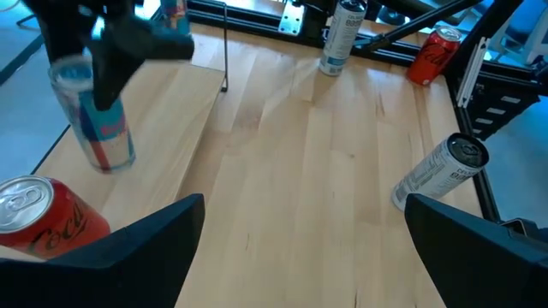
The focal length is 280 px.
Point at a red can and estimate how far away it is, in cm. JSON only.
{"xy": [442, 44], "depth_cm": 57.2}
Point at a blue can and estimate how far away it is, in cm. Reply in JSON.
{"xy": [99, 125], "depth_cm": 27.3}
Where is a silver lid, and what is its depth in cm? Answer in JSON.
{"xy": [26, 191], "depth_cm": 24.0}
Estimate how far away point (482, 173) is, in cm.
53.3
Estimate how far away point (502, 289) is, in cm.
6.5
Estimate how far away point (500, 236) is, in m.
0.070
